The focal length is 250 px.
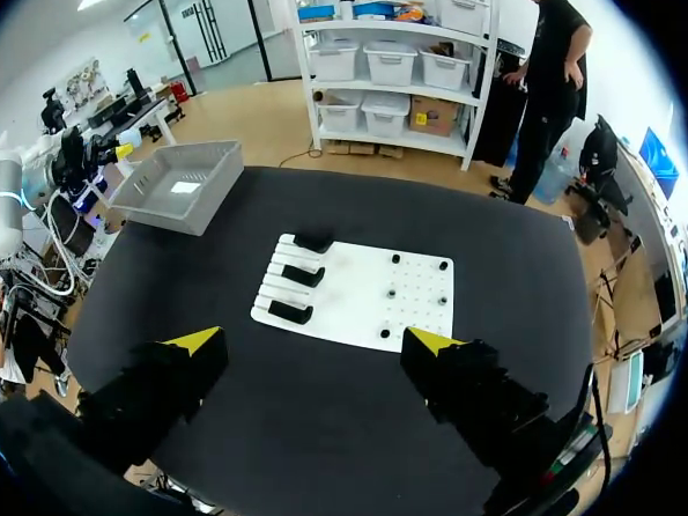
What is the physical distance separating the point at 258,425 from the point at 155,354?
290 millimetres

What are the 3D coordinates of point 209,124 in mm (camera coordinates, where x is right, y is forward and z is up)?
(-1514, 2193, 1533)

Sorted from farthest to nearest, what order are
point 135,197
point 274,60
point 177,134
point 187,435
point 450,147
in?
1. point 274,60
2. point 177,134
3. point 450,147
4. point 135,197
5. point 187,435

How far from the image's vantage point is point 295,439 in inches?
10.08

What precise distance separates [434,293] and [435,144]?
4.947 ft

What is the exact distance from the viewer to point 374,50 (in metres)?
0.970

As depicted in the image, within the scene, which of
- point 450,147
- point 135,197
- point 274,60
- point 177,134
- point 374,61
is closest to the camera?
point 135,197

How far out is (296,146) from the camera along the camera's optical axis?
5.862 feet

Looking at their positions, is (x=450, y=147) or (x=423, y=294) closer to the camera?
(x=423, y=294)

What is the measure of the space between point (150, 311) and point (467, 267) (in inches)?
22.57

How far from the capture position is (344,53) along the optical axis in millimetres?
1028

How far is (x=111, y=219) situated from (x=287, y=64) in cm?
289.8

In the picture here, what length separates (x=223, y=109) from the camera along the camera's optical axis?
2376mm

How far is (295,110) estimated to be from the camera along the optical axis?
2124 mm

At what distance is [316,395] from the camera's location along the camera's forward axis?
28.9cm

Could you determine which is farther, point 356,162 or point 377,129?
point 356,162

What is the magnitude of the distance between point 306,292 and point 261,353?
11.4cm

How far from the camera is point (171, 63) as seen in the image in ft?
7.396

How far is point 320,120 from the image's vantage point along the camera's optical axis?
5.198ft

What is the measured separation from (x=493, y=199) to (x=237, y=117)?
8.809 feet

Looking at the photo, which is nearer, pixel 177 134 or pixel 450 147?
pixel 450 147

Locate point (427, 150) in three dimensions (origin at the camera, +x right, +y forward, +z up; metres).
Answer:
(0.655, 1.678, 0.808)

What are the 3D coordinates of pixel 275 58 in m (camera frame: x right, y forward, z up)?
(-0.870, 2.429, 2.737)
